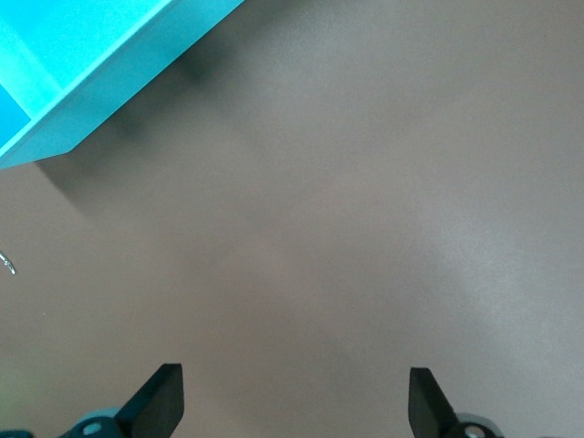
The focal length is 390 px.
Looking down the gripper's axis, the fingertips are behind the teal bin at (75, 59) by 0.182 m.
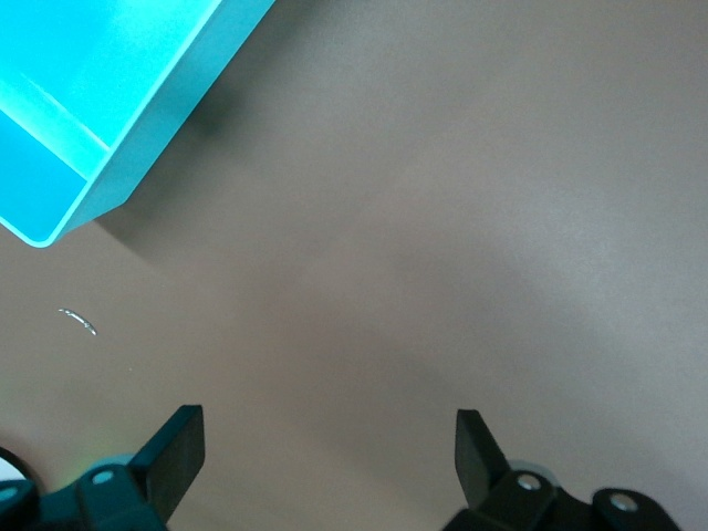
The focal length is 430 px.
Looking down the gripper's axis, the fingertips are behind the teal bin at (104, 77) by 0.208 m.
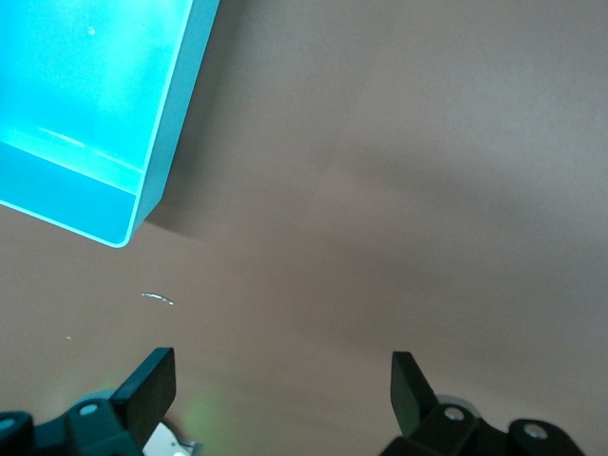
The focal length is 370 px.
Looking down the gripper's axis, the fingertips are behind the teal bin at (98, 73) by 0.236 m.
